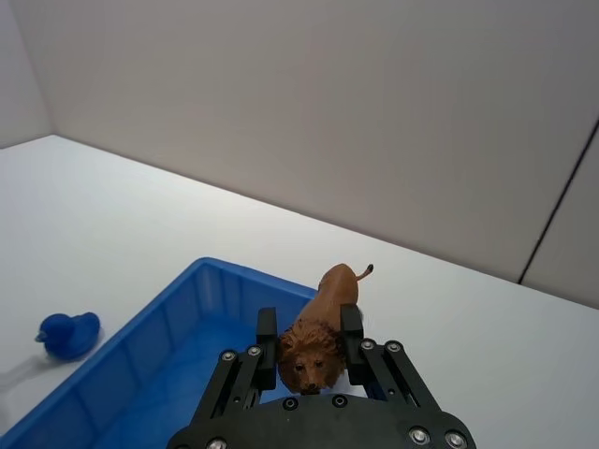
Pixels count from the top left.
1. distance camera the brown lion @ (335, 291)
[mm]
Its depth is about 189 millimeters.
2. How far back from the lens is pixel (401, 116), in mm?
That's 449 millimeters.
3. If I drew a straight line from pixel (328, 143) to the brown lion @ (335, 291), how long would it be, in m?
They're about 0.357 meters apart.
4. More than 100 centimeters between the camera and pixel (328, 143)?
No
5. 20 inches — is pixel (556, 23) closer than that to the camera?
Yes
